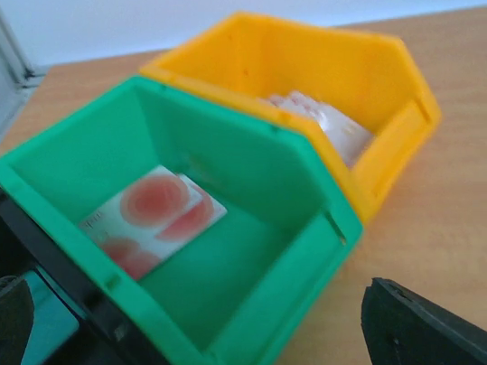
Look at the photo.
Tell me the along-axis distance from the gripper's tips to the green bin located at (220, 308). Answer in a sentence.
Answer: That'd be 7.6 centimetres.
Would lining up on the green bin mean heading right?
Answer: yes
